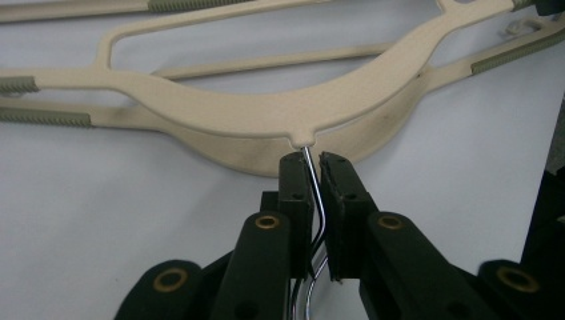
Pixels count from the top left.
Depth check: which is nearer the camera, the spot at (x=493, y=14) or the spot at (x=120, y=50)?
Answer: the spot at (x=493, y=14)
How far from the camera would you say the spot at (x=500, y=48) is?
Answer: 16.8 cm
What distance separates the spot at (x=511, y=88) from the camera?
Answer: 16.1 cm
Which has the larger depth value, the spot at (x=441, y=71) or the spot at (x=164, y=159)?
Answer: the spot at (x=441, y=71)
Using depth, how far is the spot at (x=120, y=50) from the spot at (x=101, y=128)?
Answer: 5.0 cm
